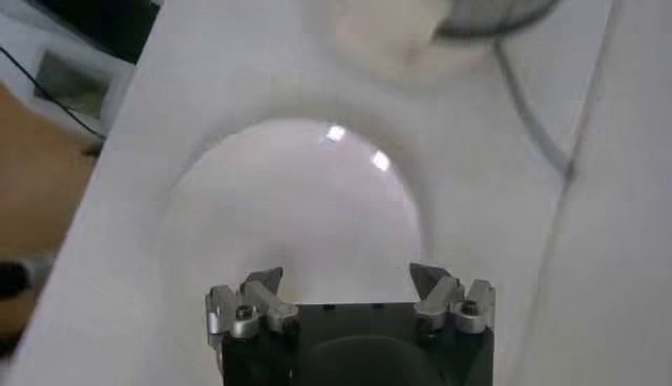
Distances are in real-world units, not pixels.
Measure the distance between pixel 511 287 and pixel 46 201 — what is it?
1.260 m

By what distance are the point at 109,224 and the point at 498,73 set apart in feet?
1.793

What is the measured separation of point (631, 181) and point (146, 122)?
2.216 ft

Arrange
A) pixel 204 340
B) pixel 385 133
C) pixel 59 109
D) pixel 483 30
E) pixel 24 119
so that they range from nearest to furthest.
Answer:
pixel 483 30, pixel 204 340, pixel 385 133, pixel 59 109, pixel 24 119

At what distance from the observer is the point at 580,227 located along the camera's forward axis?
0.494m

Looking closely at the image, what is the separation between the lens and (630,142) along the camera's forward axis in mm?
508

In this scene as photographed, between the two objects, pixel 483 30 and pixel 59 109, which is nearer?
pixel 483 30

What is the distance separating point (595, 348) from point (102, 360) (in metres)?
0.647

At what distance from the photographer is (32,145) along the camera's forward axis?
3.385 ft

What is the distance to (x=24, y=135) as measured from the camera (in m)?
1.030

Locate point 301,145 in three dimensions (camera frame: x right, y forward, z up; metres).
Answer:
(-0.045, 0.425, 0.066)

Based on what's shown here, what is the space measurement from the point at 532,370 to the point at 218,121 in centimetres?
53.7

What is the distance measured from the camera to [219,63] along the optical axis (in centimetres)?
43.3

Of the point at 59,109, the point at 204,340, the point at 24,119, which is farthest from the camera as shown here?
the point at 24,119

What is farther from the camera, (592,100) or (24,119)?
(24,119)

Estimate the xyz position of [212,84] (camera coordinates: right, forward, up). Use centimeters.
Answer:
(-15.7, 43.1, 14.4)

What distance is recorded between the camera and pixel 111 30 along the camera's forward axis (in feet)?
2.711

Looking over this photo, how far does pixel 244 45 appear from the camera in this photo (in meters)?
0.439

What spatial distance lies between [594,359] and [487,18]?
1.594 feet

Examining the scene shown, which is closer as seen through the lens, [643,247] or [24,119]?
[643,247]

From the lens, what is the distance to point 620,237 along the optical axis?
0.501m

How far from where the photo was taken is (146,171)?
1.359 ft

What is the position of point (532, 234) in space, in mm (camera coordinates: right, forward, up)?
(274, 484, -50)
